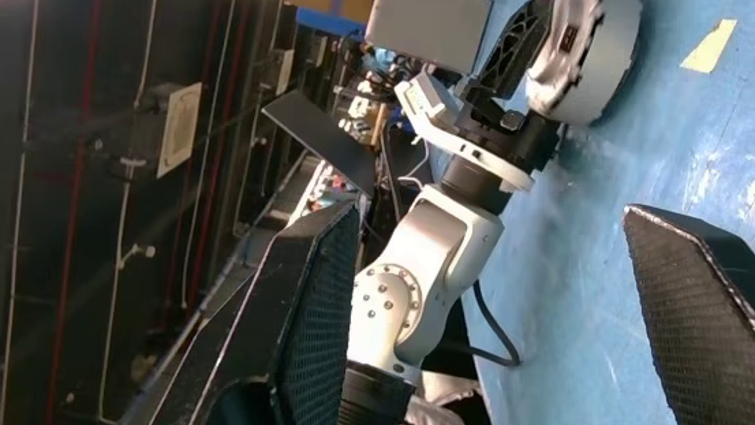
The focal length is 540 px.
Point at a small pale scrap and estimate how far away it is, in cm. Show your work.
Pixel: (702, 60)
Edges: (692, 70), (735, 24)
Size in pixels = sqrt((735 - 692)^2 + (70 - 24)^2) = 63 px
Physical size ≈ 2.6 cm
Depth = focal length * physical size / size in pixels = 540 * 2.6 / 63 = 22.3 cm
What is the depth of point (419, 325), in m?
0.321
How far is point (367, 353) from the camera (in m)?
0.315
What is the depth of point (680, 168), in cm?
22.7
